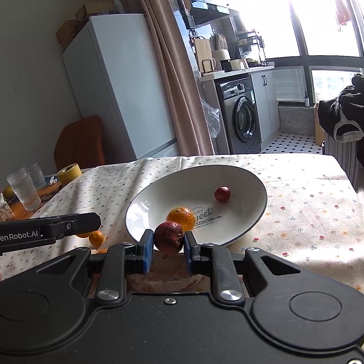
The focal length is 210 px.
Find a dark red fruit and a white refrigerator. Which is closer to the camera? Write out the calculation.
Dark red fruit: pixel (169, 237), depth ≈ 12.9 cm
White refrigerator: pixel (119, 84), depth ≈ 97.2 cm
Comparison: 12.9 < 97.2
Closer to the camera: dark red fruit
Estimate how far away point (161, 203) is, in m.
0.349
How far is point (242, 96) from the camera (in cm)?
169.1
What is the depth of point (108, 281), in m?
0.064
